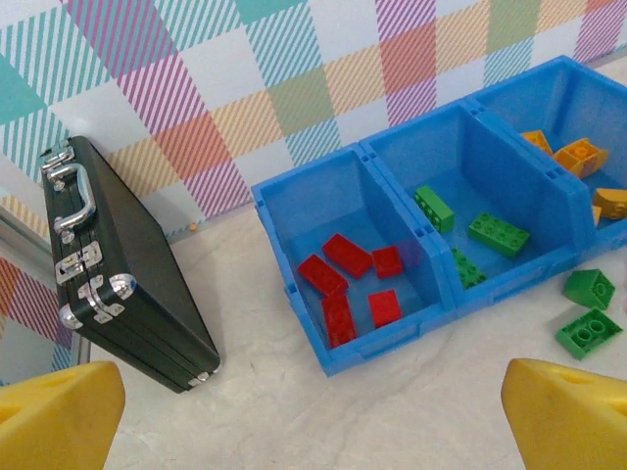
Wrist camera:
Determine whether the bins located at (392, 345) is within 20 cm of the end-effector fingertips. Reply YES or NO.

NO

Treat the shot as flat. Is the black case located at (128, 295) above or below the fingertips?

above

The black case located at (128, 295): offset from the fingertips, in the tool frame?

left by 14.8 cm; down by 11.0 cm; forward by 19.6 cm

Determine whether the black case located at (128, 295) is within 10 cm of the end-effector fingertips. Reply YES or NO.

NO

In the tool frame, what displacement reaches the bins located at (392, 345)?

right by 9.0 cm; down by 21.3 cm; forward by 25.0 cm

